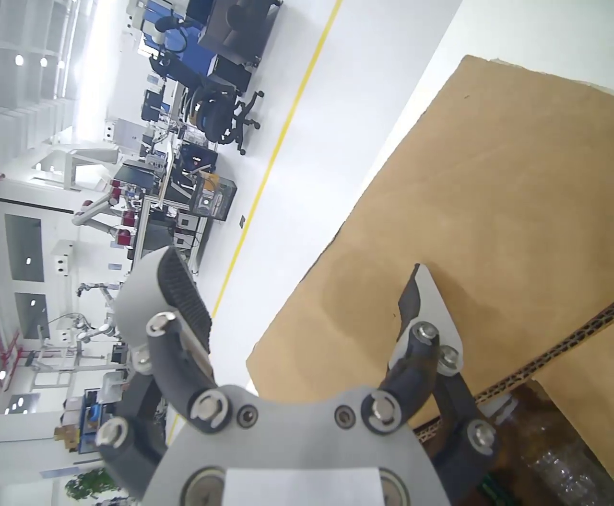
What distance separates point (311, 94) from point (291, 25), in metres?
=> The 3D distance between point (311, 94) and point (291, 25) comes to 1.28 meters.
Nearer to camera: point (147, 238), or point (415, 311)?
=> Looking at point (147, 238) and point (415, 311), what sits nearer the lens is point (415, 311).
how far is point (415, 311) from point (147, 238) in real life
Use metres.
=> The distance from point (147, 238) to point (415, 311) is 3.87 meters.
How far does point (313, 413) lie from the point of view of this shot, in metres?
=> The z-distance from the camera to point (313, 413) is 0.06 meters.
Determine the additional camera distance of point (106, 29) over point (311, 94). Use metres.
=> From the viewpoint, point (106, 29) is farther than point (311, 94) by approximately 2.74 meters.
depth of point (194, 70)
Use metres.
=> Judging by eye, point (194, 70) is 2.11 meters from the camera.
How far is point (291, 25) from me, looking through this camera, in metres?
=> The distance between the lens and point (291, 25) is 2.27 meters.
